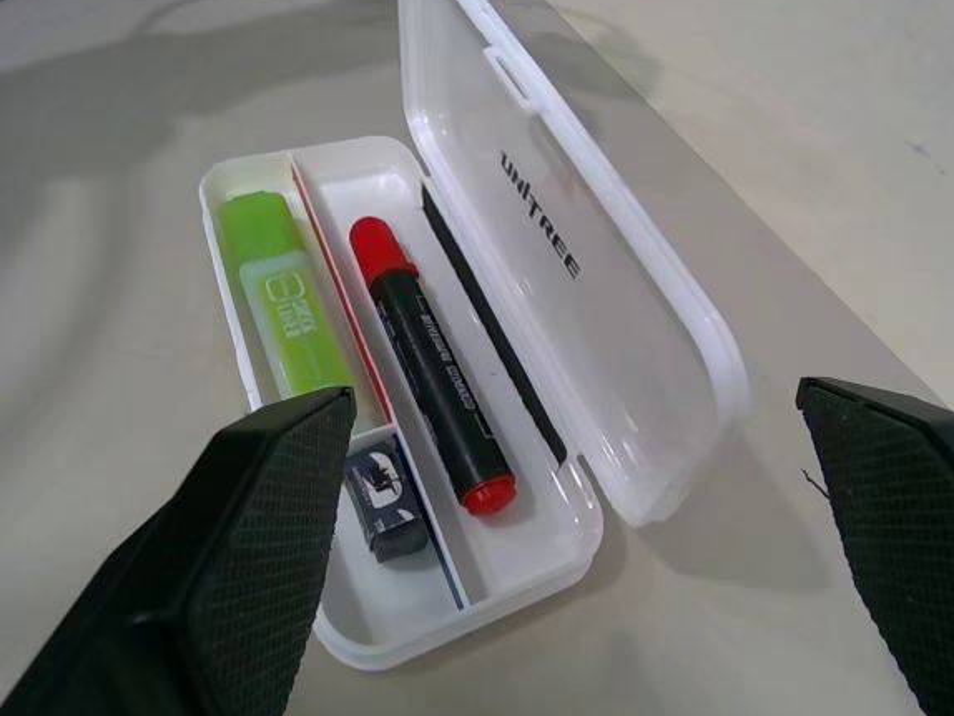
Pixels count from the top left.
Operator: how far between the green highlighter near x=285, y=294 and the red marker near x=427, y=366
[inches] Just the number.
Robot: 2
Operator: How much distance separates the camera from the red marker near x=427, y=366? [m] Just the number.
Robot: 0.21
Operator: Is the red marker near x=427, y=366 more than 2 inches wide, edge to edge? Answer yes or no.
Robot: no
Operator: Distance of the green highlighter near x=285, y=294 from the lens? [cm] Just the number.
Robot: 22
